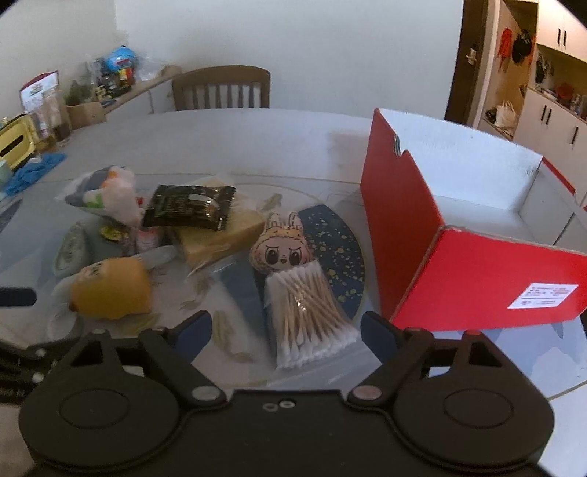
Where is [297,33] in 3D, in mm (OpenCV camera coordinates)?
(44, -892, 860)

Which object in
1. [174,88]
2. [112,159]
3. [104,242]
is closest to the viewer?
[104,242]

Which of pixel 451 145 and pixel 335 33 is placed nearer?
pixel 451 145

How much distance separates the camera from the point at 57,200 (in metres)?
0.221

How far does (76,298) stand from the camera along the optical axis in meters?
0.163

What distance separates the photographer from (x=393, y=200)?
194 millimetres

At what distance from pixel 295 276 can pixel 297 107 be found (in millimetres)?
1123

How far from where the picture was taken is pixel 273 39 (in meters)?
0.884

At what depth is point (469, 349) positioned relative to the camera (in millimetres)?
69

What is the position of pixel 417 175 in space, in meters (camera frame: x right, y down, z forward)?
(0.080, -0.046, 0.149)

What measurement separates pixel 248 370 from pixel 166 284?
106mm

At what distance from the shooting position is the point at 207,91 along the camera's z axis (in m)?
1.005

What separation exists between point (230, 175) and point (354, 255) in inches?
7.70

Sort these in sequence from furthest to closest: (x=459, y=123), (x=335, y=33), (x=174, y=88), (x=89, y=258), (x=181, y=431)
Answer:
(x=459, y=123) > (x=174, y=88) > (x=335, y=33) > (x=89, y=258) > (x=181, y=431)

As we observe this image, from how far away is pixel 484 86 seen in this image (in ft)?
5.884

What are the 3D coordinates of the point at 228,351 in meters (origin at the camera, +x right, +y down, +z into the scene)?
(-0.041, 0.071, 0.181)

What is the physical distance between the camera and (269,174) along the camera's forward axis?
34.3cm

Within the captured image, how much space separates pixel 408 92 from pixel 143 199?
1188 millimetres

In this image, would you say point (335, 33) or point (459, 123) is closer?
point (335, 33)

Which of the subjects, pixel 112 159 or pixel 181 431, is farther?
pixel 112 159

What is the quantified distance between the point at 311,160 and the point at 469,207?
9.11 inches

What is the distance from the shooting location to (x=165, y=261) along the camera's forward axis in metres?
0.232

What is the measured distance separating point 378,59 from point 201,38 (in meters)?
0.767
